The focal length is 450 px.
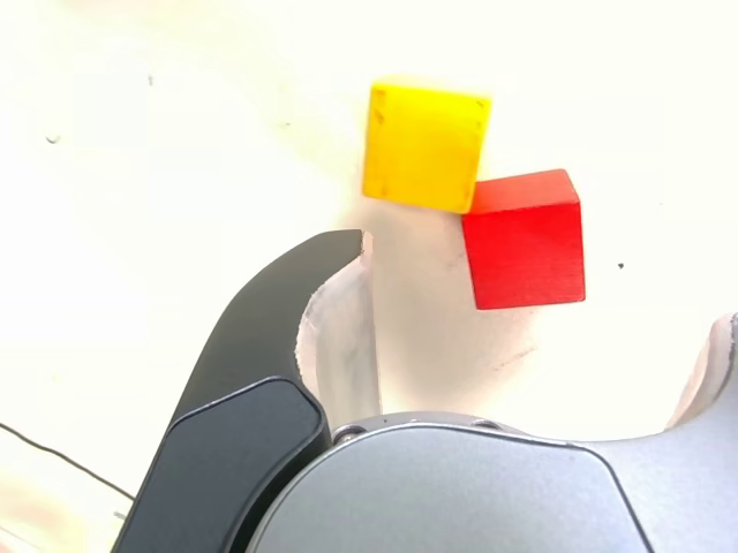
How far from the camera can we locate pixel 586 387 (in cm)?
23.1

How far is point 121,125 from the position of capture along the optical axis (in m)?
0.222

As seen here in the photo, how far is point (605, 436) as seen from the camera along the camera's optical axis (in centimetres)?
24.2

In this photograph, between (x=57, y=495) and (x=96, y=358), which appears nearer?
(x=96, y=358)

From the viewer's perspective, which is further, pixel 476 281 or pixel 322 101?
pixel 322 101

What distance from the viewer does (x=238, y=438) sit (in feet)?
0.221

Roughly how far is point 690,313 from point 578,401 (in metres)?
0.070

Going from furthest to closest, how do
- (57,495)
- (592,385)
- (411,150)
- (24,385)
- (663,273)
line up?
(57,495) → (24,385) → (592,385) → (663,273) → (411,150)

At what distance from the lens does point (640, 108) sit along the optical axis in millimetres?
166

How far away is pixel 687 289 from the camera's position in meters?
0.194

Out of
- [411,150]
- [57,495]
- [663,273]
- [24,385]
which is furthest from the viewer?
[57,495]

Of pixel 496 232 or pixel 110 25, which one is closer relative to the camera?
pixel 496 232

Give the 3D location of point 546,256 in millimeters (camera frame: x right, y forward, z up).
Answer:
(65, 161, 7)

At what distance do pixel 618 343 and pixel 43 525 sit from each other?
0.573 metres

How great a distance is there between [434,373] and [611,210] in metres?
0.122

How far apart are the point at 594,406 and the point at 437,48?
191mm

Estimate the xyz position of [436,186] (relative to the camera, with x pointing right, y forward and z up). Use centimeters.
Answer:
(2.5, 15.9, 3.2)

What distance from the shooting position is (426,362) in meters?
0.247

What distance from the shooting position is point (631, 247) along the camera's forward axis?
0.627ft

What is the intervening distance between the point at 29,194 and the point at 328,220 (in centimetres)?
18.3

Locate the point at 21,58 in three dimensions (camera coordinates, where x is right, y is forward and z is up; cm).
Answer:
(-16.8, 21.8, 10.7)

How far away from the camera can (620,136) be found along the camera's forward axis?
0.172 metres

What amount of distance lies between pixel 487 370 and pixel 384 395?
6.3 centimetres
